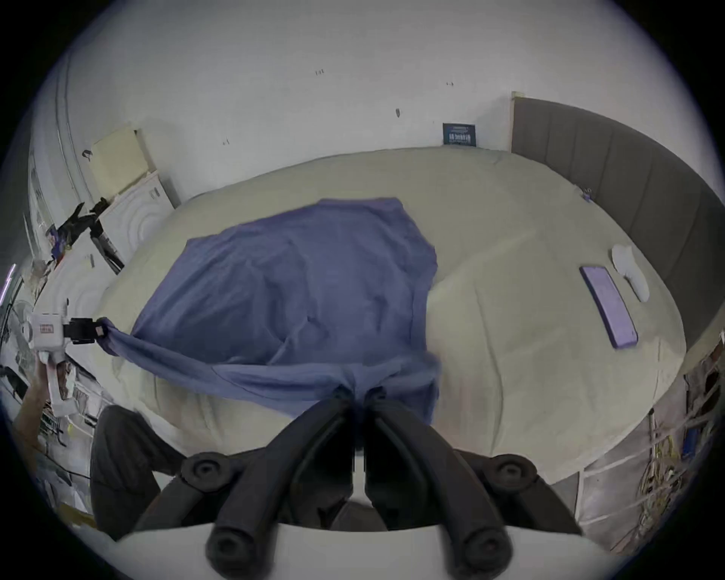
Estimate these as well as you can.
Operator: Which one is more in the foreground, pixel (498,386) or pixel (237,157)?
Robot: Pixel (498,386) is in front.
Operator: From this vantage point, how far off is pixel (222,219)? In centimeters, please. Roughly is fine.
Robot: Depth: 60 cm.
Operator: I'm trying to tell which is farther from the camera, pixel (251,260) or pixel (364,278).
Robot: Pixel (251,260) is the farther one.
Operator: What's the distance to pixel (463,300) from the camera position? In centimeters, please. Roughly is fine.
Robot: It's roughly 26 cm from the lens.
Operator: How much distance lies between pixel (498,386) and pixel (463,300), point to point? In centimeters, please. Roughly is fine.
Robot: approx 12 cm
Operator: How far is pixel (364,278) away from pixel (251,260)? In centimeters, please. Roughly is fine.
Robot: Looks like 23 cm.
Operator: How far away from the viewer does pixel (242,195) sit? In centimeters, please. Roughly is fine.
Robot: Approximately 76 cm.
